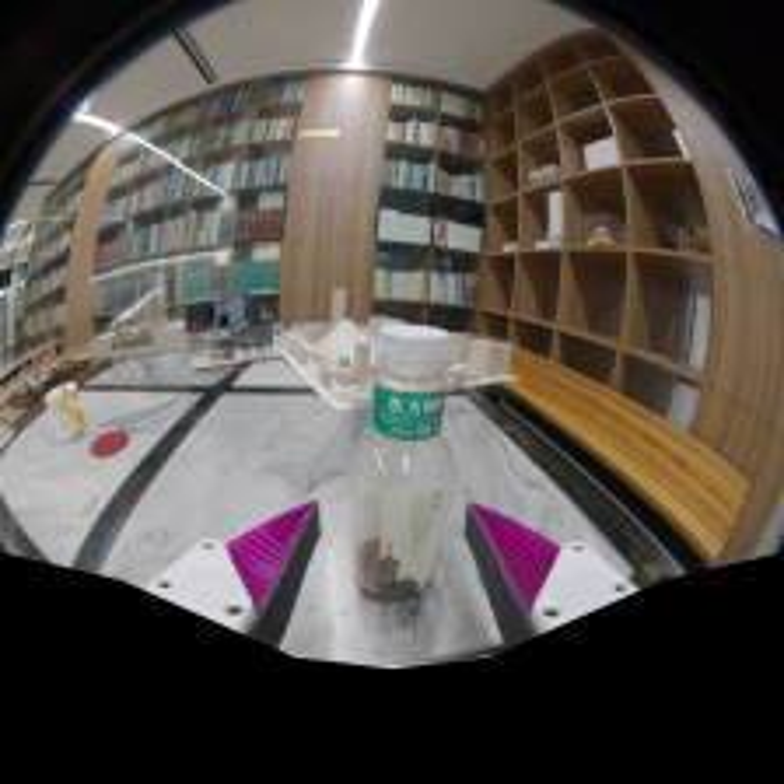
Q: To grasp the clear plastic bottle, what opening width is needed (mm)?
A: Best guess: 57 mm.
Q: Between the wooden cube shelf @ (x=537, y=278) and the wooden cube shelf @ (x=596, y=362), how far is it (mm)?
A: I'd say 775 mm.
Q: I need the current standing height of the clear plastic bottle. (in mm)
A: Its top is 205 mm up.
